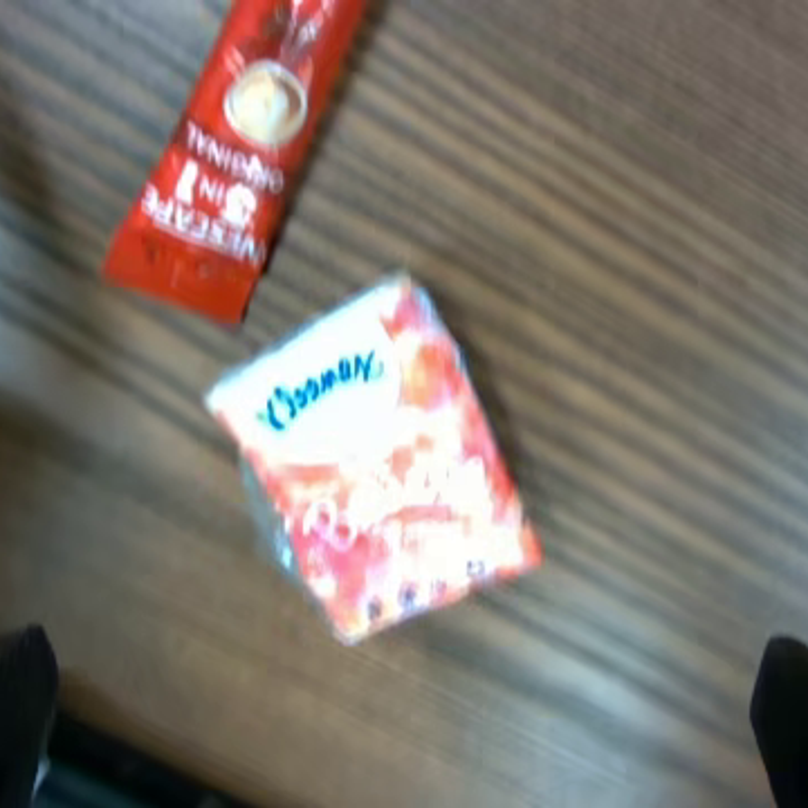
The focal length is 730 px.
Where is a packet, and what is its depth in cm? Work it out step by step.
Location: (349, 411)
Opposite edges: (308, 326), (440, 604)
Size in the image = sqrt((440 - 308)**2 + (604 - 326)**2) = 308 px
True size ~ 7.1 cm
Distance = focal length * true size / size in the image = 730 * 7.1 / 308 = 16.8 cm
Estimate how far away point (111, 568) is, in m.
0.215
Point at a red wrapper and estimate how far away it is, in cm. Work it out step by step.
Location: (189, 256)
Opposite edges: (182, 119), (299, 165)
Size in the image = sqrt((299 - 182)**2 + (165 - 119)**2) = 126 px
True size ~ 2.7 cm
Distance = focal length * true size / size in the image = 730 * 2.7 / 126 = 15.6 cm
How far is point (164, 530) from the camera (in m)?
0.209
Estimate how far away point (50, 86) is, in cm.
17.2
